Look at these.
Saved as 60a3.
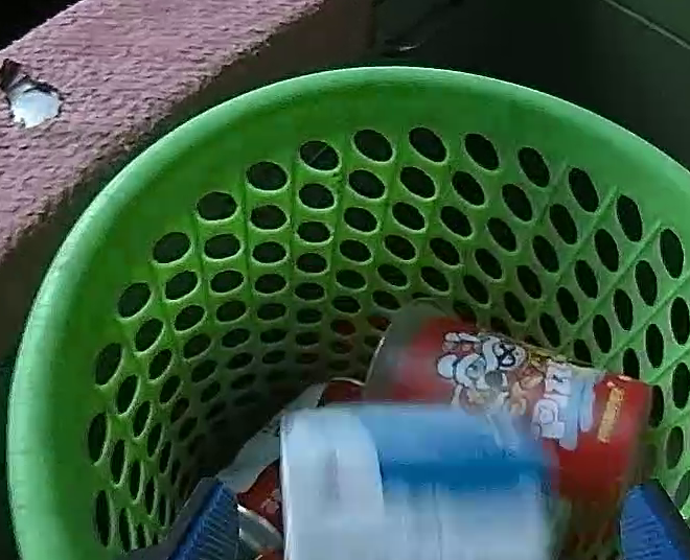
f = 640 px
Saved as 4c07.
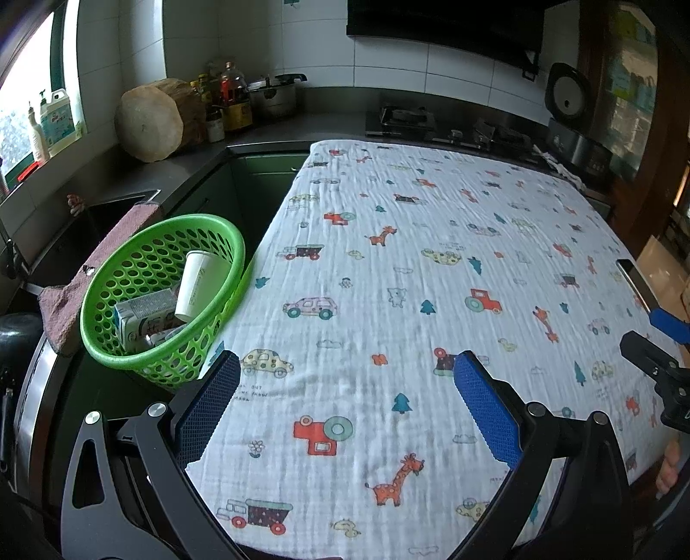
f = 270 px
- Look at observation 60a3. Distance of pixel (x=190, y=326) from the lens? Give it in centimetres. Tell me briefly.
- Estimated at 24.6 centimeters.
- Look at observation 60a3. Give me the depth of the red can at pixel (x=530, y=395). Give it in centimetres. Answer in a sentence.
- Its depth is about 25.3 centimeters.
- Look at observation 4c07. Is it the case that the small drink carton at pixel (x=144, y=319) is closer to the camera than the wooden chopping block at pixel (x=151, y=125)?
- yes
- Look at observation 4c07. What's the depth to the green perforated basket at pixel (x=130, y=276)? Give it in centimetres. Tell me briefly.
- Roughly 33.6 centimeters.
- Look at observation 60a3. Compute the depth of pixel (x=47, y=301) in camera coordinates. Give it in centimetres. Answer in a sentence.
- That's 16.1 centimeters.
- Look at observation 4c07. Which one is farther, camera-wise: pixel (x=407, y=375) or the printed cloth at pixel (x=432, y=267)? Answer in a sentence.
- The printed cloth at pixel (x=432, y=267) is more distant.
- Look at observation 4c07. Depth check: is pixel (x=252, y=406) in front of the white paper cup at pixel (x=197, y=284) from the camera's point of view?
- yes
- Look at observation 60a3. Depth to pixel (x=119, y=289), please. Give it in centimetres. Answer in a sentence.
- It's about 18.7 centimeters away.
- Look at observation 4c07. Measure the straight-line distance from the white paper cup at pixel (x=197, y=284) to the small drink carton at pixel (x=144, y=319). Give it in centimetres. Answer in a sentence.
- It comes to 11.0 centimeters.
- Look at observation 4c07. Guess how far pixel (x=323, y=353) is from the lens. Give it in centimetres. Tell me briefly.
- About 23.1 centimeters.
